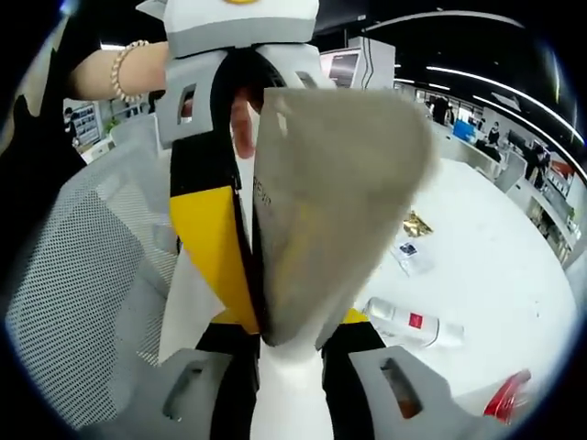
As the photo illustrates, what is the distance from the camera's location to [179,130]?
57 mm

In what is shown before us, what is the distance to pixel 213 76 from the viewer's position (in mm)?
64

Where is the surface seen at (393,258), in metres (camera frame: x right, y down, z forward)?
(0.143, 0.051, 0.239)

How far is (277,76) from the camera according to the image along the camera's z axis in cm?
7.0

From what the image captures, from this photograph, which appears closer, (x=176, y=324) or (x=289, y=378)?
(x=289, y=378)

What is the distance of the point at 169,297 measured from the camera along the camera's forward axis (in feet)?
0.618

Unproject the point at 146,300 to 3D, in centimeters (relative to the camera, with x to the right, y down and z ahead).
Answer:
(-19.1, 10.5, 18.9)

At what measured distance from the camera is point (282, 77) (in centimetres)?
7.0

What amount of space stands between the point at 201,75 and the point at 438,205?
1.554 feet

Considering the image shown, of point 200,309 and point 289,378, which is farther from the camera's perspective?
point 200,309

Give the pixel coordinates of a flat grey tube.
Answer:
(339, 211)

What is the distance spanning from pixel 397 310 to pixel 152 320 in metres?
0.280

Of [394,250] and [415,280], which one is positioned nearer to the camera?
[415,280]

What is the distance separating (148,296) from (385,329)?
0.933 feet

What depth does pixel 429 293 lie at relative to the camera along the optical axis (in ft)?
0.617

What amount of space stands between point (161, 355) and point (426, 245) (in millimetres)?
384

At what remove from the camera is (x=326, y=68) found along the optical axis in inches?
23.94

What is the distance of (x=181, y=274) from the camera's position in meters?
0.216
